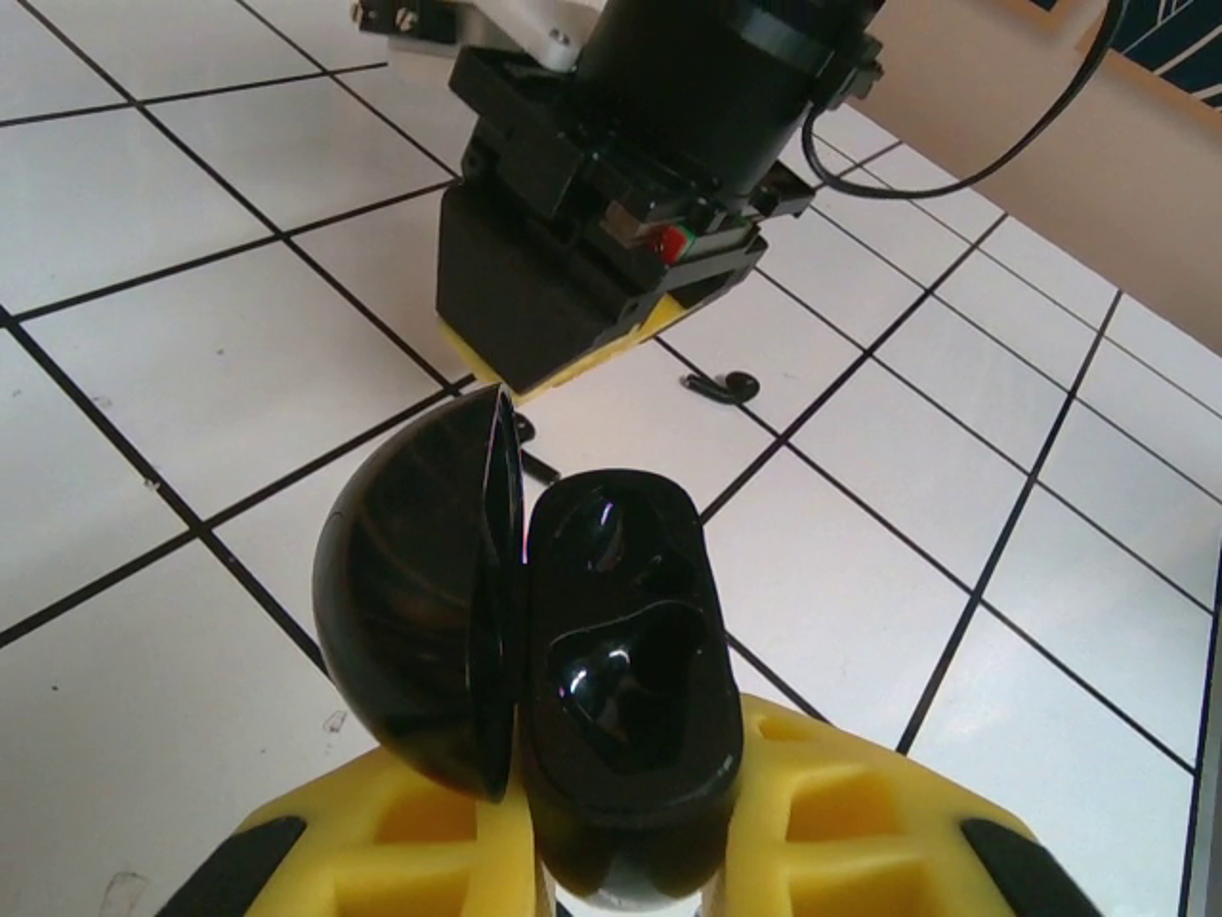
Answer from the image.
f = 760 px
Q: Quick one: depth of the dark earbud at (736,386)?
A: Approx. 327 mm
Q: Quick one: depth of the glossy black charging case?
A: Approx. 74 mm
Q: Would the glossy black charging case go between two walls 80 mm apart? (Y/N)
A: Y
